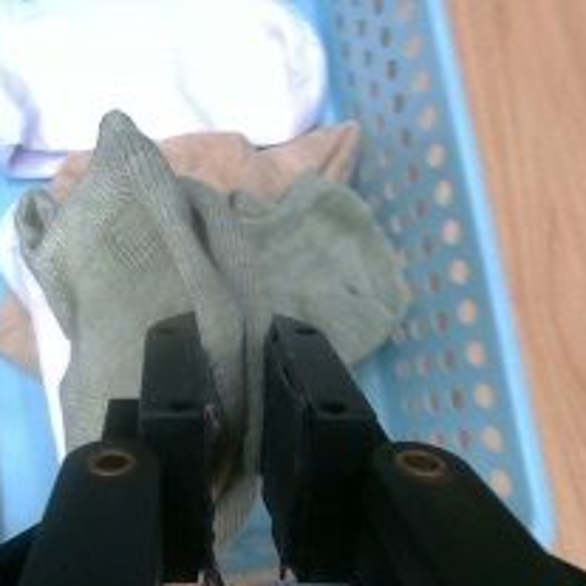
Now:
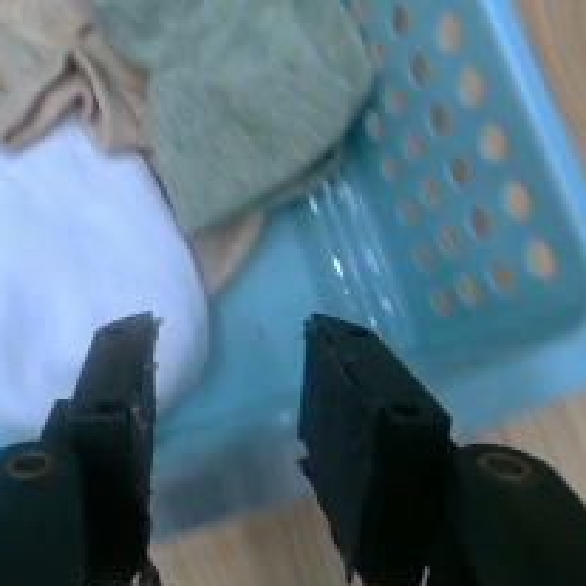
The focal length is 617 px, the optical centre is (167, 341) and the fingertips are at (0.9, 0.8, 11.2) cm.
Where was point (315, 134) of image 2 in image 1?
[360, 344]
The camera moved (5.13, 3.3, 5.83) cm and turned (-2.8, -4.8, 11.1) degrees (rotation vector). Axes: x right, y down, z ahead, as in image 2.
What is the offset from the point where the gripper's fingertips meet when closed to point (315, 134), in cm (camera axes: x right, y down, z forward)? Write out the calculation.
In image 1: (360, 344)
Lens distortion: small
Corrected for the turn = (360, 344) rotated by (2.8, 4.8, -11.1) degrees = (413, 270)
Disparity in y = 270 - 134 = 136 px
Pixels from centre = 270 - 341 = -71 px
Depth = (focal length * move down - pixels from centre * move ahead) / disparity = (617 * 3.3 - (-71) * 5.83) / 136 = (2036.1 - (-413.93)) / 136 = 2450.03 / 136 = 18.0 cm
Right of the camera = (x - centre x) * depth / focal length = (315 - 167) * 18.0 / 617 = 4.3 cm
Down from the camera = (y - centre y) * depth / focal length = (134 - 341) * 18.0 / 617 = -6.0 cm
Offset = (right, down, depth) - fingertips = (4.3, -6.0, 18.0) - (0.9, 0.8, 11.2) = (3.4, -6.8, 6.8) cm
Would the fingertips close on that exact spot? no
